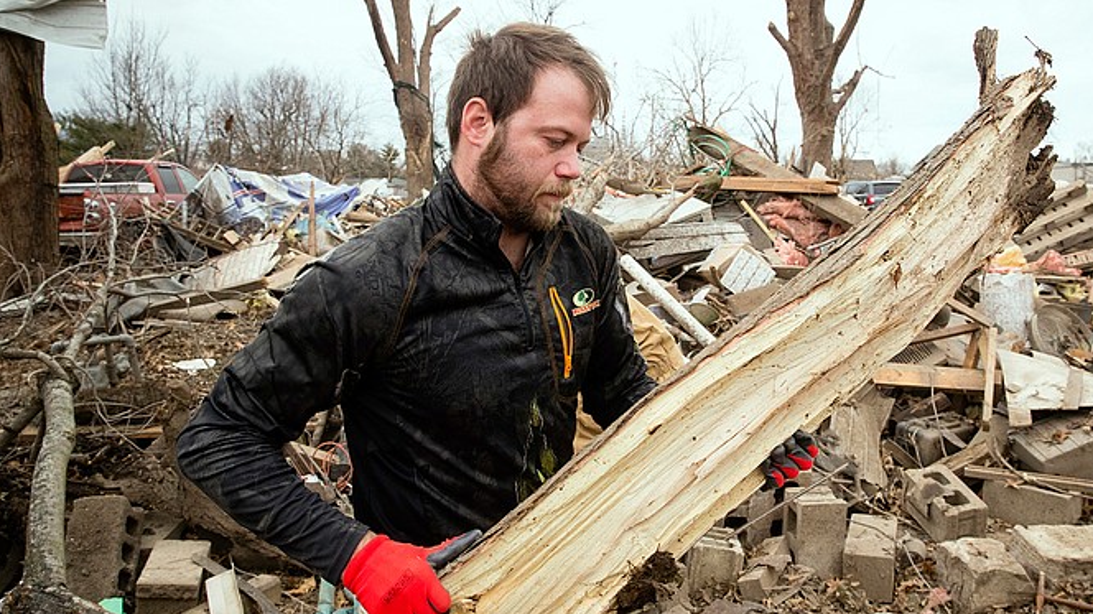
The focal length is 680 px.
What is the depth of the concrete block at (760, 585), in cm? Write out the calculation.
Edge pixels: (736, 583), (776, 583)
Physical size ≈ 22.2 cm
Size in pixels = 776 - 736 = 40 px
Depth = focal length × physical size / size in pixels = 680 × 22.2 / 40 = 377.4 cm
